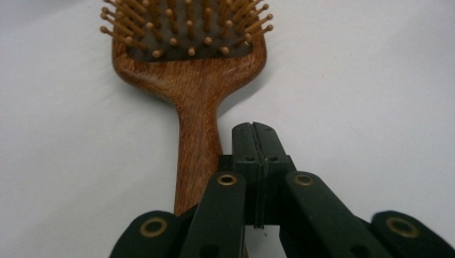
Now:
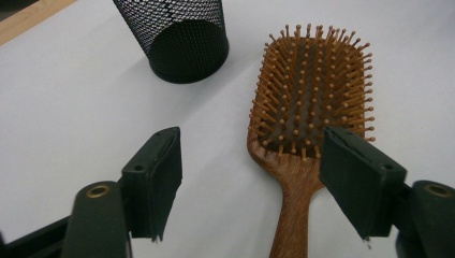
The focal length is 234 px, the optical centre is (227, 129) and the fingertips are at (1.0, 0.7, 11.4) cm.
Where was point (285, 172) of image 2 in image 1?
[174, 83]
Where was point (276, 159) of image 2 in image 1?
[156, 71]
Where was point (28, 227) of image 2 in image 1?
out of view
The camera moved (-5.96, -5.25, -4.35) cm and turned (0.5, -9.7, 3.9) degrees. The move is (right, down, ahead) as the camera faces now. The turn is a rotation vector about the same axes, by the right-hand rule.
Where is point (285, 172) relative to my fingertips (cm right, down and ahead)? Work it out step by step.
Match in image 1: (174, 83)
Lens distortion: small
With the camera's turn undone = (174, 83) rotated by (-0.5, 9.7, -3.9) degrees = (212, 88)
Parallax in y = 88 - 172 = -84 px
Pixels from centre = 88 - 129 = -41 px
Depth = (focal length * move down - pixels from centre * move ahead) / parallax = (234 * (-5.25) - (-41) * (-4.35)) / (-84) = (-1228.5 - 178.35) / (-84) = -1406.85 / (-84) = 16.7 cm
Right of the camera = (x - centre x) * depth / focal length = (285 - 227) * 16.7 / 234 = 4.1 cm
Down from the camera = (y - centre y) * depth / focal length = (172 - 129) * 16.7 / 234 = 3.1 cm
Offset = (right, down, depth) - fingertips = (4.1, 3.1, 16.7) - (1.0, 0.7, 11.4) = (3.1, 2.4, 5.3) cm
Is that point where the fingertips would close? no
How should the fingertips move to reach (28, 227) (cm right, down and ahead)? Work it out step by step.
Match in image 1: out of view, so can't triangulate
Depth by eye: about 17.7 cm
Right of the camera: about -15.3 cm
Down from the camera: about 7.5 cm
Offset = (right, down, depth) - fingertips = (-15.3, 7.5, 17.7) - (1.0, 0.7, 11.4) = (-16.3, 6.8, 6.3) cm
Is that point where the fingertips would close? no
